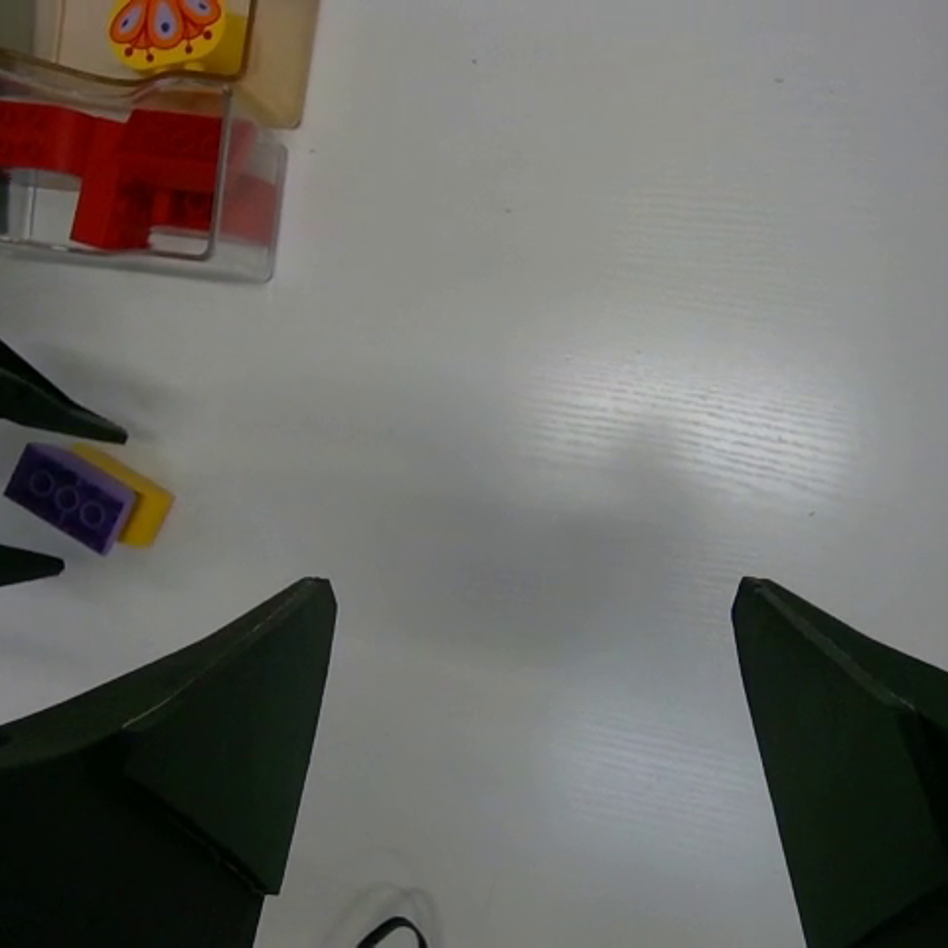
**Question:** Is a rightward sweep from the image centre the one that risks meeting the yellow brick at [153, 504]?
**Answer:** No.

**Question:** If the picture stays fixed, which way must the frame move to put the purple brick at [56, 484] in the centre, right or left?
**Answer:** Left.

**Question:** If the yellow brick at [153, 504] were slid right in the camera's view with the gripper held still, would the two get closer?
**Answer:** Yes.

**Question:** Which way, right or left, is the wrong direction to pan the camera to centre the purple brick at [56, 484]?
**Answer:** Right.

